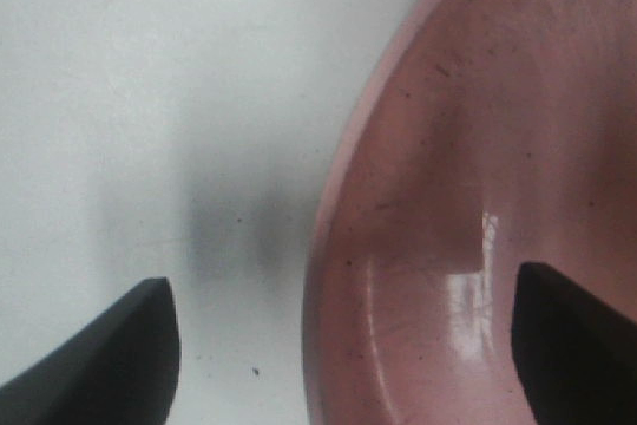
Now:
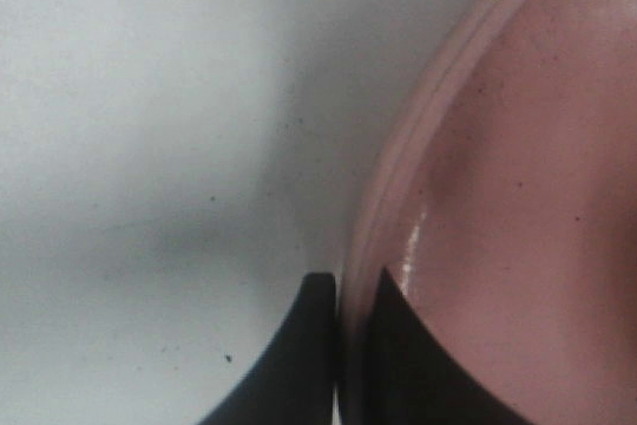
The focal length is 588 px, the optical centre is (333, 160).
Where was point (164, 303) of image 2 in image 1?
[198, 314]
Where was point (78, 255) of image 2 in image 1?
[126, 266]
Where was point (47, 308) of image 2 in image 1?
[100, 312]
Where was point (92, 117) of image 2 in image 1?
[137, 147]
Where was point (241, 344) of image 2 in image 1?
[266, 359]
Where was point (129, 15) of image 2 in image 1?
[167, 62]
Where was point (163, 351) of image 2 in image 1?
[198, 358]
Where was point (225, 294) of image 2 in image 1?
[252, 309]
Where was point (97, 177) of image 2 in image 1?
[141, 198]
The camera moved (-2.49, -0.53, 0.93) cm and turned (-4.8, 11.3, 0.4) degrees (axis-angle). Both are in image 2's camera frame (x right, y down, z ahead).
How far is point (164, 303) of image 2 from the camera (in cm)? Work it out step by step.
Same point in image 1: (198, 314)
Lens distortion: small
Corrected for the turn = (198, 314) rotated by (4.8, -11.3, -0.4) degrees = (73, 272)
Shift in x = 73 - 164 = -91 px
Pixels from centre = 73 - 333 = -260 px
Depth = (focal length × move right - pixels from centre × move ahead) / shift = (588 × (-2.49) - (-260) × 0.93) / (-91) = (-1464.12 - (-241.8)) / (-91) = -1222.32 / (-91) = 13.4 cm
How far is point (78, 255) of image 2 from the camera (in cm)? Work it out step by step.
Same point in image 1: (126, 266)
Lens distortion: small
Corrected for the turn = (126, 266) rotated by (4.8, -11.3, -0.4) degrees = (-12, 225)
Shift in x = -12 - 78 = -90 px
Pixels from centre = -12 - 333 = -345 px
Depth = (focal length × move right - pixels from centre × move ahead) / shift = (588 × (-2.49) - (-345) × 0.93) / (-90) = (-1464.12 - (-320.85)) / (-90) = -1143.27 / (-90) = 12.7 cm
